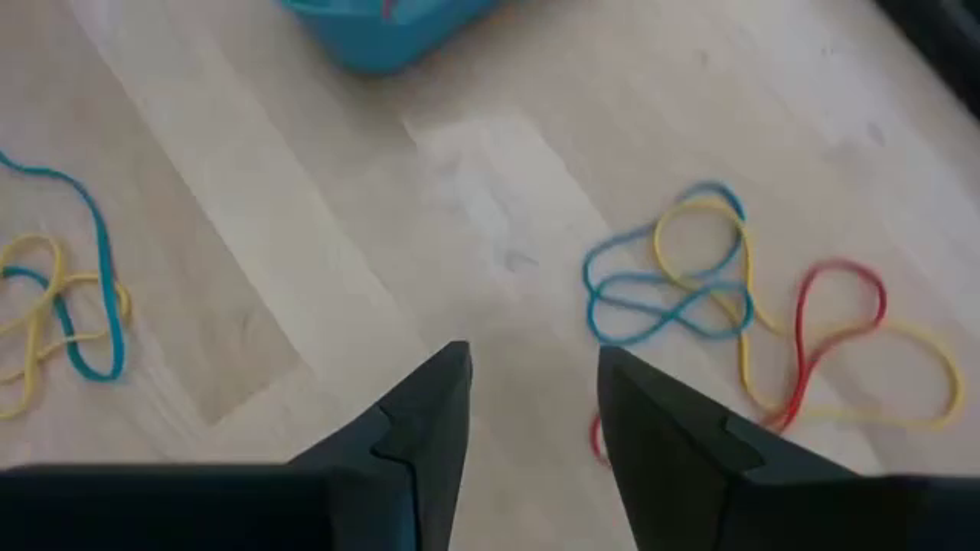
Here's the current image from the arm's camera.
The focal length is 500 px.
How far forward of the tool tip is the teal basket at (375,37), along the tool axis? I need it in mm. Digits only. 109
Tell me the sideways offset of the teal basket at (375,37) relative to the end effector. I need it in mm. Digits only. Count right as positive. -54
